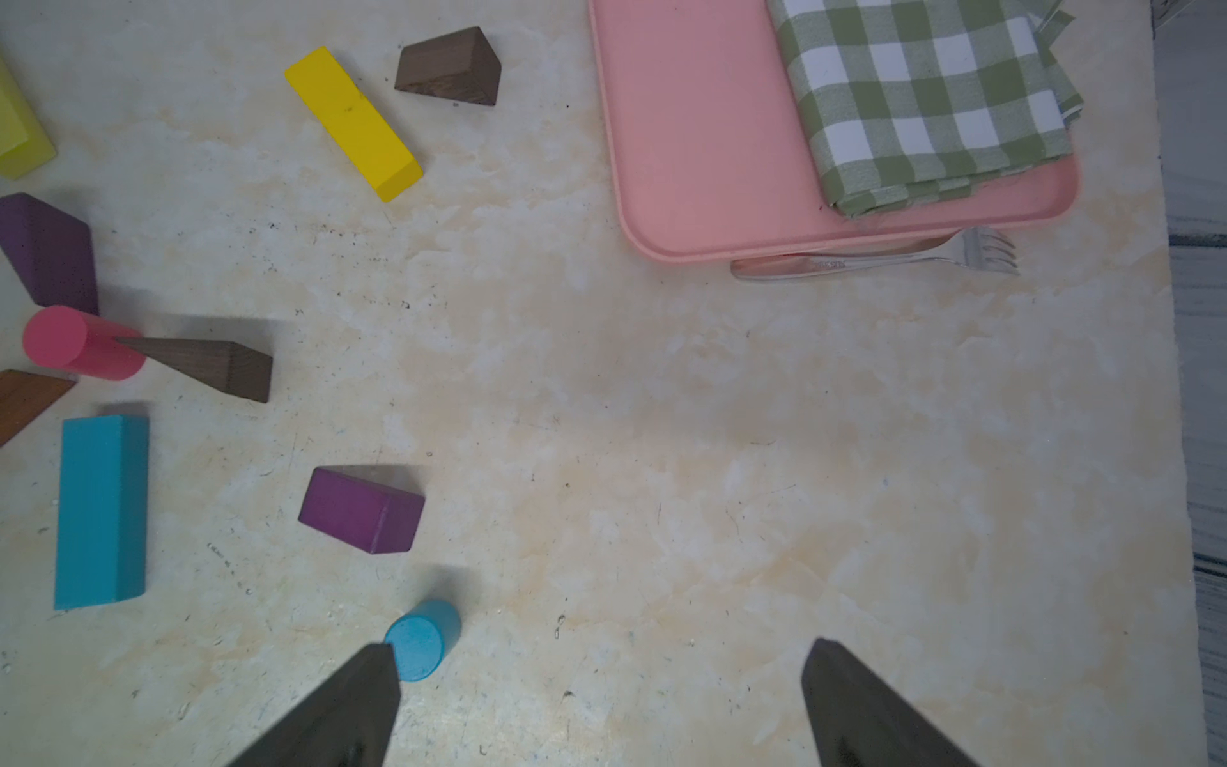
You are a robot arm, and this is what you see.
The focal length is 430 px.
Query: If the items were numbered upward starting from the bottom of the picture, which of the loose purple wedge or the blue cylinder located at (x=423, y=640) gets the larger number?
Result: The loose purple wedge.
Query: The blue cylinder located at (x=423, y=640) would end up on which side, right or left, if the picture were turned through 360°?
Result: Left.
